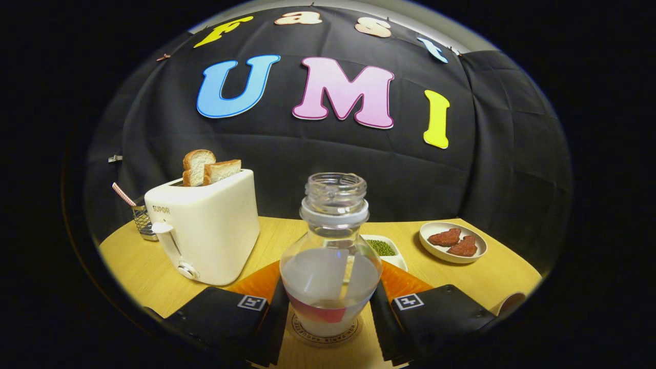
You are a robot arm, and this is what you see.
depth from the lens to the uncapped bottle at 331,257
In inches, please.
3.3 in.

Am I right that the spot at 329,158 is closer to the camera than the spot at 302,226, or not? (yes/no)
No.

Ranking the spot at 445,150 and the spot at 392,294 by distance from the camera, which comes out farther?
The spot at 445,150.

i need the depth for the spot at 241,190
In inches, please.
9.5 in.

